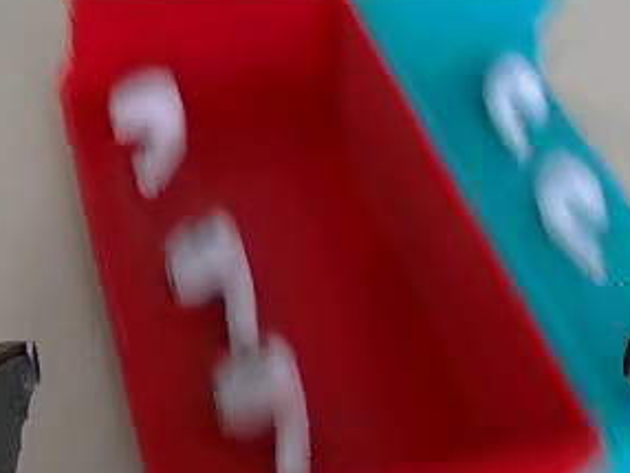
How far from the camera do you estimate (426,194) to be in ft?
0.73

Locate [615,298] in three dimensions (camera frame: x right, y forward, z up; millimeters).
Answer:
(79, 231, -17)

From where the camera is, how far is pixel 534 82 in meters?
0.28

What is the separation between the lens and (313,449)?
0.19m

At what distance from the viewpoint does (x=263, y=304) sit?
21.7cm

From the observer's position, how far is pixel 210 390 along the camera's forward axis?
7.67 inches

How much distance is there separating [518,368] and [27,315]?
0.389ft

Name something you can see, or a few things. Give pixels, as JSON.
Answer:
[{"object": "red tray", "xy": [338, 456]}]

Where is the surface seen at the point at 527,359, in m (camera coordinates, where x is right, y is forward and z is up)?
(0.044, 0.179, -0.026)

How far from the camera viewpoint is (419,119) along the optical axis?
0.22m

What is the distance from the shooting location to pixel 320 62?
0.872 feet

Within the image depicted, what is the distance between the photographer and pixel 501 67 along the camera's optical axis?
0.29 metres
